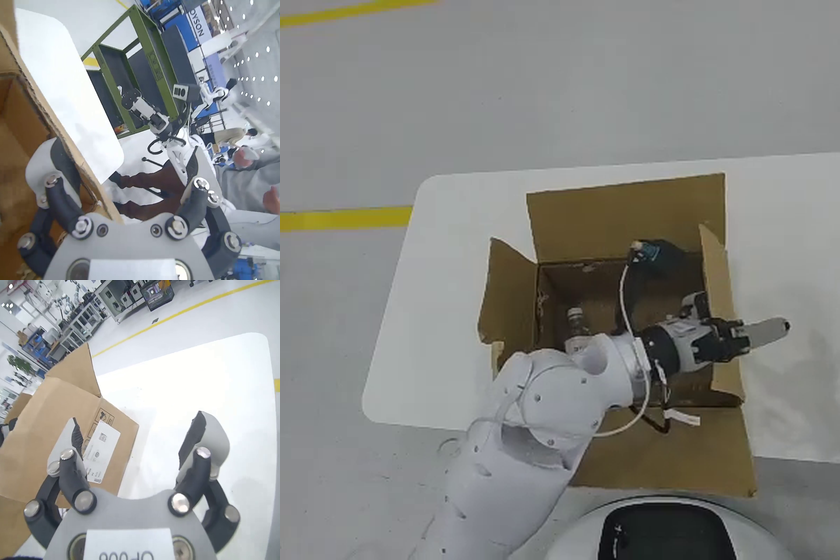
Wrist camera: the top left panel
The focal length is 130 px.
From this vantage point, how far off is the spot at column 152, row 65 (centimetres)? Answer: Depth: 70.6 cm.
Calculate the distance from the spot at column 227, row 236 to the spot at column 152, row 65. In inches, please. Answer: 31.2 in
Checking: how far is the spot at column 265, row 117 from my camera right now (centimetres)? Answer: Somewhere near 464.5 cm.
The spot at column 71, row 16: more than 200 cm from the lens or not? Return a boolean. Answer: false
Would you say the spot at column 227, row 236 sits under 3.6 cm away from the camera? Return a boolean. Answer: false
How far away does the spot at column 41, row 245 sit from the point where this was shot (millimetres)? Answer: Roughly 58 mm from the viewpoint.
